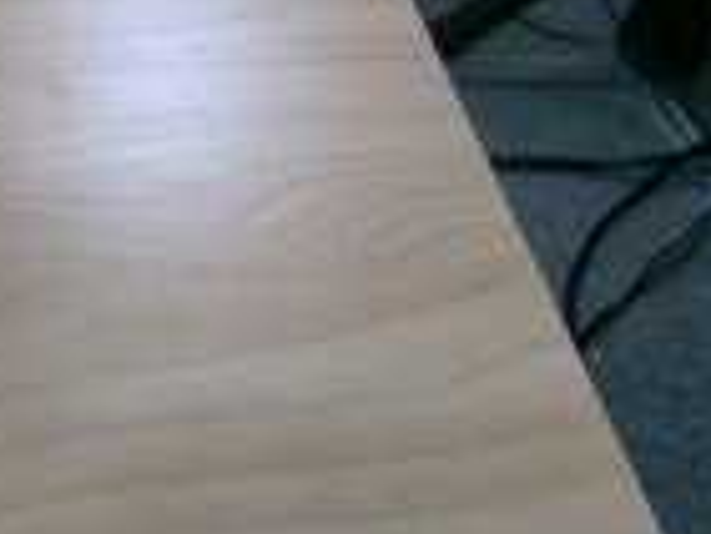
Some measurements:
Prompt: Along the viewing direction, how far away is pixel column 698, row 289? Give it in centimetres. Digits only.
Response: 123.0

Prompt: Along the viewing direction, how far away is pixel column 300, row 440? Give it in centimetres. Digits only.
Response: 18.3

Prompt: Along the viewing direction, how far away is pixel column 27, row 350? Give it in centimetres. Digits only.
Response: 18.5

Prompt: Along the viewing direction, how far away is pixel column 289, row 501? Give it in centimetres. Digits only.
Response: 17.4

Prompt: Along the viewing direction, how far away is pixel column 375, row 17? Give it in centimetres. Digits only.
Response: 28.1

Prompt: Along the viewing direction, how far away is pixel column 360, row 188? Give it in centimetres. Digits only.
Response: 23.2

